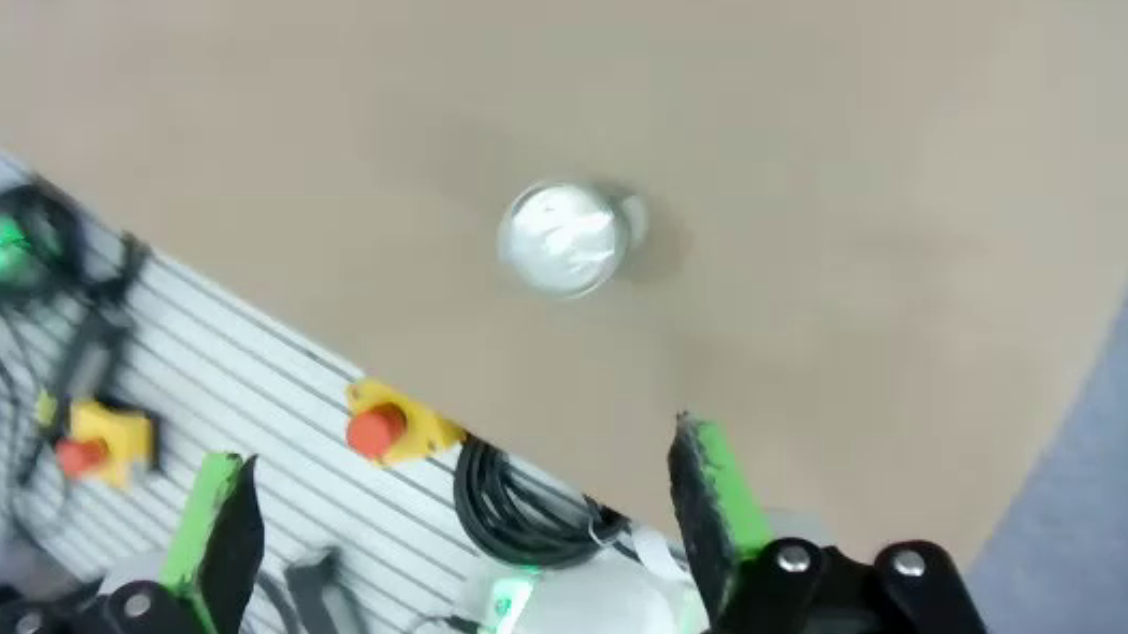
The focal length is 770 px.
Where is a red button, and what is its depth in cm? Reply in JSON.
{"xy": [374, 428], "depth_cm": 56.0}
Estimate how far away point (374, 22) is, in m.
0.50
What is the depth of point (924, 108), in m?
0.40
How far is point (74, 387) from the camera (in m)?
0.72
